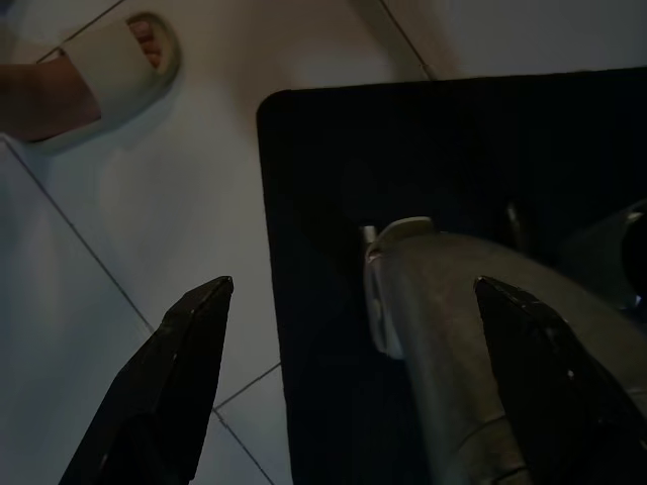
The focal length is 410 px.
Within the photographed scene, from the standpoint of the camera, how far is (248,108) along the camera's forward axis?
23.20 inches

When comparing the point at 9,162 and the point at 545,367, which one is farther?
the point at 9,162

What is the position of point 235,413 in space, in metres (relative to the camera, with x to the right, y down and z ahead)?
(-0.141, 0.271, 0.639)

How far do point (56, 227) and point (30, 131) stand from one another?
0.145m

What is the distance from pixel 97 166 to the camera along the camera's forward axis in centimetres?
56.9

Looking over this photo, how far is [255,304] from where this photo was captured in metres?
0.628

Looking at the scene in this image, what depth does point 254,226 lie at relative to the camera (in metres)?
0.615

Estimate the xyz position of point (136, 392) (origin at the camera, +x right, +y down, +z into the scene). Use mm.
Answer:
(-32, 26, 69)

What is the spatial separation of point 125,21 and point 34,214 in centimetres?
29.6

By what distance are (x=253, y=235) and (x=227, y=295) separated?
20.16 inches

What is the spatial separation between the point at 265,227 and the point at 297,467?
40.2 centimetres

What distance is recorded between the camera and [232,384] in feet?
2.109

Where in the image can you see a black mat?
(325, 201)

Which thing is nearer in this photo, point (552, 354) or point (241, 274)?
point (552, 354)

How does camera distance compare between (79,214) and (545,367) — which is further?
(79,214)

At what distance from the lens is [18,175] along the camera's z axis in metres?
0.557

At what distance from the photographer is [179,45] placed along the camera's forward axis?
21.97 inches

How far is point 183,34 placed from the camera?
1.833 ft
